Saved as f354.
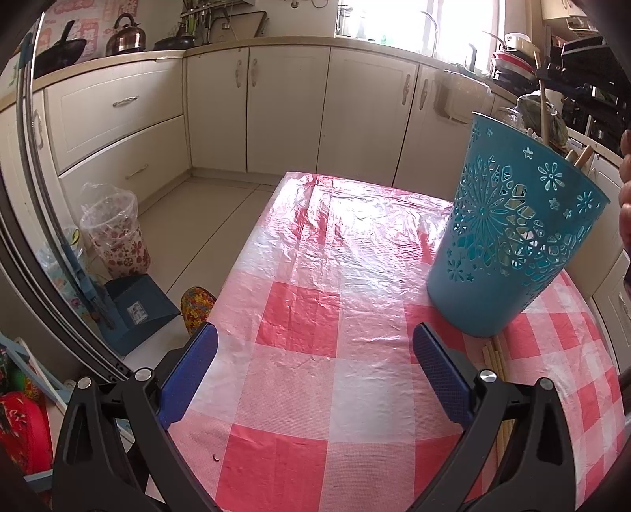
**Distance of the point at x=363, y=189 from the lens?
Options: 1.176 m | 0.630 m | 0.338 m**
0.338 m

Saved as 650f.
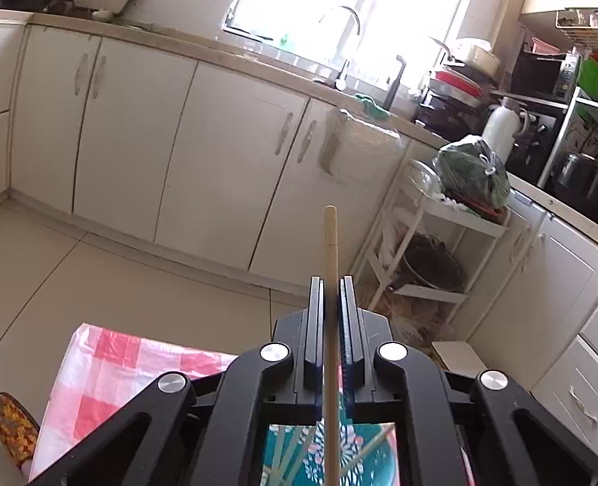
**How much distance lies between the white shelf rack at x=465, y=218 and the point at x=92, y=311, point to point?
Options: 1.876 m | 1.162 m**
1.162 m

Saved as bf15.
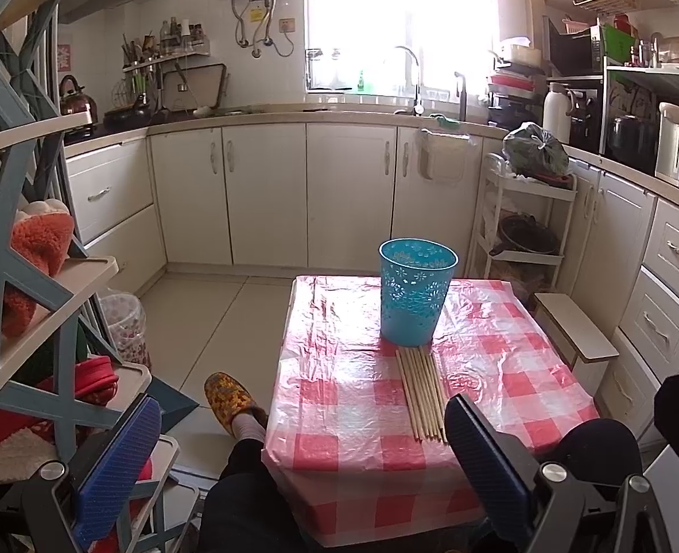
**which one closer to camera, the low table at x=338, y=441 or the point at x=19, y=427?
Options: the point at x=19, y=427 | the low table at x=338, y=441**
the point at x=19, y=427

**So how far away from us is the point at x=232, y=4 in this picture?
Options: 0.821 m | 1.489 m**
1.489 m

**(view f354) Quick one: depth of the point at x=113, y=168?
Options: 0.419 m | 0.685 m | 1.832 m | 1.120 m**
0.685 m

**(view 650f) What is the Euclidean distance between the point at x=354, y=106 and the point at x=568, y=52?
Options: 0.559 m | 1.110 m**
1.110 m

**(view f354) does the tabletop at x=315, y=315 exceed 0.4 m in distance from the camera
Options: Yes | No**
No

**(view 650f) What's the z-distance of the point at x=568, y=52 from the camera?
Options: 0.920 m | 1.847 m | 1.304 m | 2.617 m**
0.920 m

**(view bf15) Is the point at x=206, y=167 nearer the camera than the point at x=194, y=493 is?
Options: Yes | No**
No

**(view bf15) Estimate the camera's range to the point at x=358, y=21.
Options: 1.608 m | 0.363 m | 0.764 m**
1.608 m

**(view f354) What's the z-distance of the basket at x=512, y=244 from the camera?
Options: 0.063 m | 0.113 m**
0.113 m

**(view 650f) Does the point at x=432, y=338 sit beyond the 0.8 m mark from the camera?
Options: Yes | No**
Yes

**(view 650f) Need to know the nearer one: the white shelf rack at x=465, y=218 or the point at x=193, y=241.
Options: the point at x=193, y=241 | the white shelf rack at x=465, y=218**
the white shelf rack at x=465, y=218

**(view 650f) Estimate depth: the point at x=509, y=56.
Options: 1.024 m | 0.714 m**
1.024 m

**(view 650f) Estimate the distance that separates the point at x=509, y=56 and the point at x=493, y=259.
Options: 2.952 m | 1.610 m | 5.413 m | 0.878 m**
0.878 m

